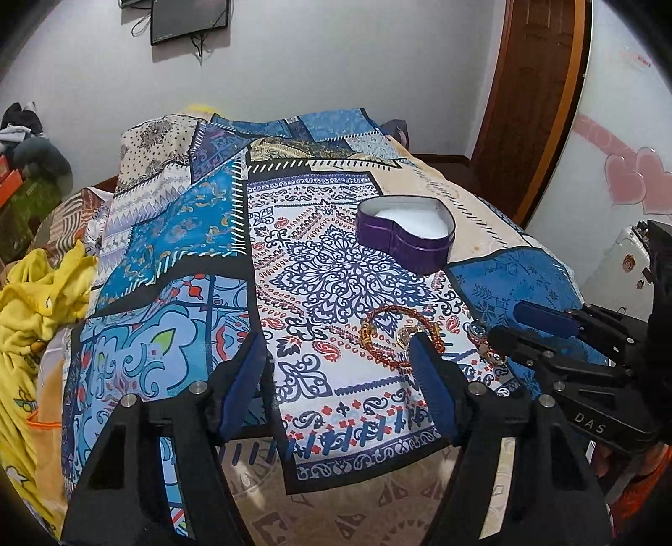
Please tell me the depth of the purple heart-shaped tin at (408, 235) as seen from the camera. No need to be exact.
The purple heart-shaped tin at (408, 235) sits about 8 in away.
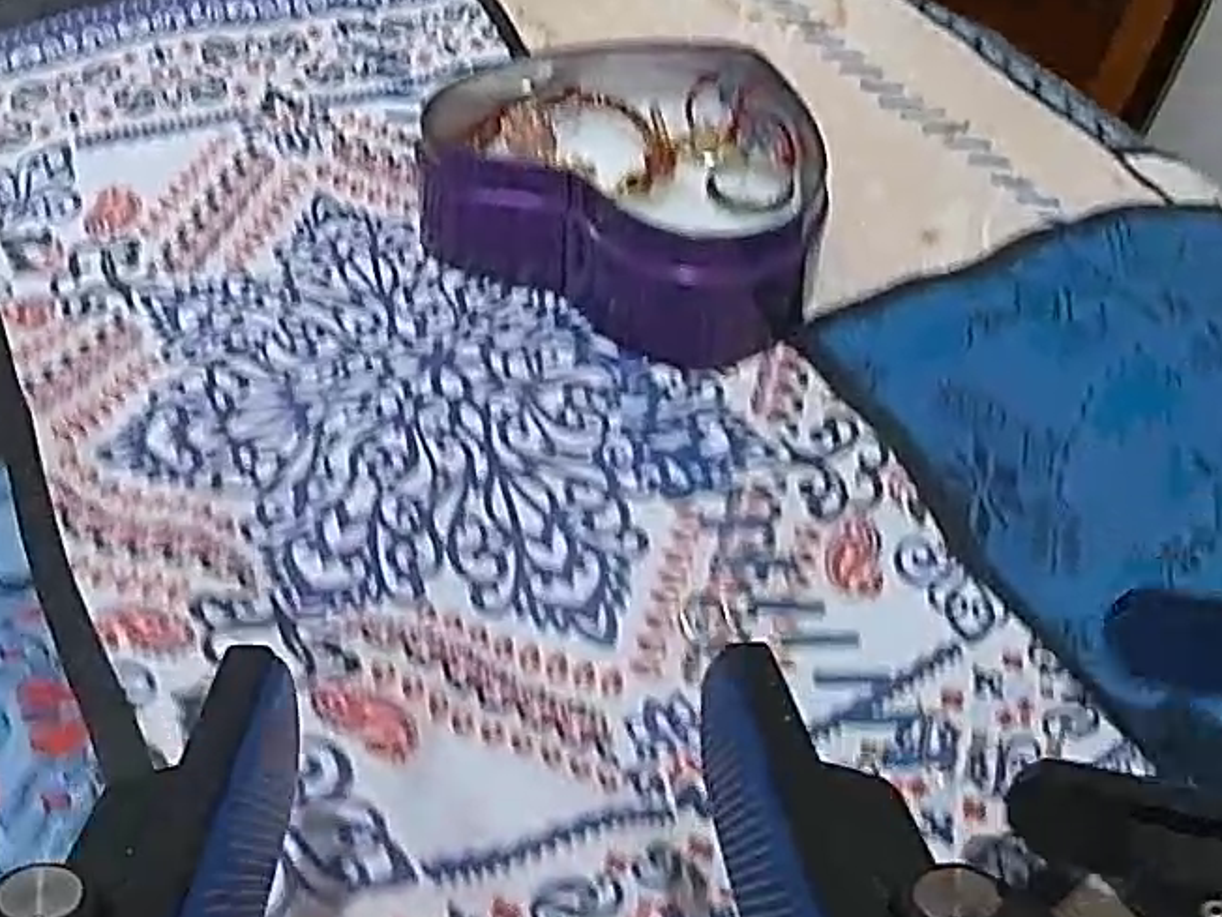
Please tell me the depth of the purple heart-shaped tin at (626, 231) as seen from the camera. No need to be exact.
The purple heart-shaped tin at (626, 231) sits about 9 in away.
